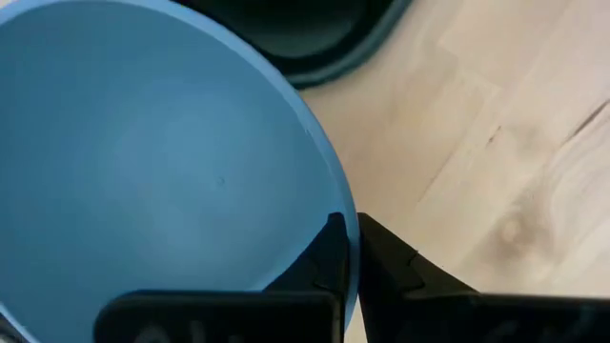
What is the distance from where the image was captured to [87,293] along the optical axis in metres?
0.136

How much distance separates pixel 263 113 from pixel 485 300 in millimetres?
94

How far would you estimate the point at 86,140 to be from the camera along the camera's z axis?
0.125m

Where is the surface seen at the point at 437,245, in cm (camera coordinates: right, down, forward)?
(8.7, 4.7, 20.5)

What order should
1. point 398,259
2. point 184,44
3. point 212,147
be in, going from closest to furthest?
1. point 398,259
2. point 184,44
3. point 212,147

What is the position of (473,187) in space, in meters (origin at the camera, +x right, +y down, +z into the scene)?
(0.107, 0.008, 0.198)

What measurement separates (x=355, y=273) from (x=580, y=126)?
19.3 cm

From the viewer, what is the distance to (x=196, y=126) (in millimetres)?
123

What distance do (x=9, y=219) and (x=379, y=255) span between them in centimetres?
14.7

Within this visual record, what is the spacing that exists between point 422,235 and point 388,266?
0.152 meters

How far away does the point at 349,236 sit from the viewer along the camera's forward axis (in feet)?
0.288

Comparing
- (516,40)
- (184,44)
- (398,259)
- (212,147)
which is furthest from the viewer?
(516,40)

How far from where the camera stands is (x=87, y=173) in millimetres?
130

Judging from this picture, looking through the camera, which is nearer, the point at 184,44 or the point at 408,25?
the point at 184,44

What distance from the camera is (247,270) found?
5.41 inches

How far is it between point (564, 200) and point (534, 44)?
9.9 cm

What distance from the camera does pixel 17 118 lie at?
0.114m

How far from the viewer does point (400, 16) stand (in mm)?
180

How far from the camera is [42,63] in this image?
0.344 feet

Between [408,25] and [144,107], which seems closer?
[144,107]

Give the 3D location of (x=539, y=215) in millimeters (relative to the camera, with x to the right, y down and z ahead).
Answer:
(149, 27, 196)

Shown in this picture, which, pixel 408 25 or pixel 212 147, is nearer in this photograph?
pixel 212 147

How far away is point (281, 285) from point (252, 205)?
0.245 feet
